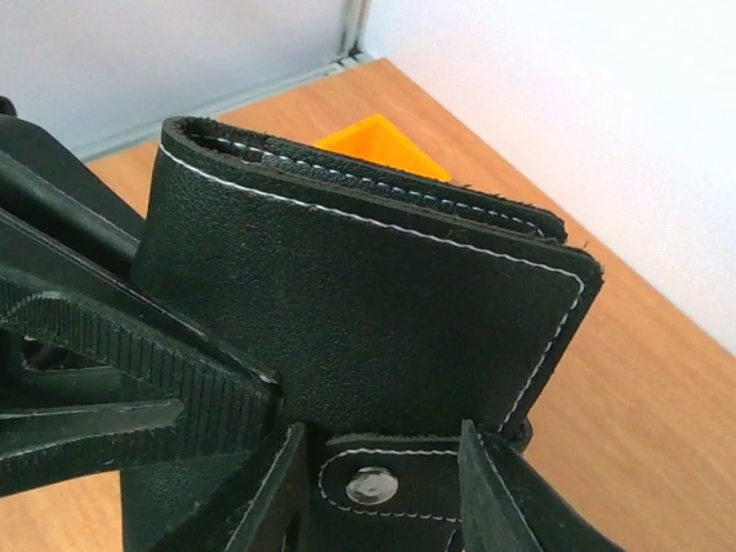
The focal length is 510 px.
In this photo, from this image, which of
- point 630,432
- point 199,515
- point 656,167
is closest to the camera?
point 199,515

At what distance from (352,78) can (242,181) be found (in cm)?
71.4

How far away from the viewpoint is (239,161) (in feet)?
0.250

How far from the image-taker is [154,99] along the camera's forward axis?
64.7 cm

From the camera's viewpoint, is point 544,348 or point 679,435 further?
point 679,435

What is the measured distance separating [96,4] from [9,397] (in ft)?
1.839

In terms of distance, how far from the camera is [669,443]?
50.7cm

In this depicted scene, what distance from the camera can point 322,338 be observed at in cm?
8.4

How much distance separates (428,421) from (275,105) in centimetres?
64.6

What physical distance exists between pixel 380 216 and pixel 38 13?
1.911 ft

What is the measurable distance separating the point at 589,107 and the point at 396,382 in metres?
0.591

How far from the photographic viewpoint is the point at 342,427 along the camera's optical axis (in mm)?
91

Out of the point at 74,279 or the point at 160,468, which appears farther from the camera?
the point at 160,468

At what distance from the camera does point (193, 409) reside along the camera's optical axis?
0.285 ft

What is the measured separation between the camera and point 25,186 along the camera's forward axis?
0.094 meters

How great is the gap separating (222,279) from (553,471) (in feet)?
1.539

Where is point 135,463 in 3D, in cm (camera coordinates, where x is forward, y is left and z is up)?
(9.1, 4.1, -3.4)

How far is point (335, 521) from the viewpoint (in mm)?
97

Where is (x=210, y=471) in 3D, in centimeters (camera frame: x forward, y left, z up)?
(9.8, 3.0, -3.7)

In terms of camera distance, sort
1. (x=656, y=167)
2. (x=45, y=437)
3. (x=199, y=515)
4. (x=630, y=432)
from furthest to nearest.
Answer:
(x=656, y=167) → (x=630, y=432) → (x=45, y=437) → (x=199, y=515)

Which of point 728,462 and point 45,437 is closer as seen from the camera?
point 45,437

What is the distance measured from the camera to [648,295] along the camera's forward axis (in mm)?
612

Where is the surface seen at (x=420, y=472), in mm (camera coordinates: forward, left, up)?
(91, -10, -35)
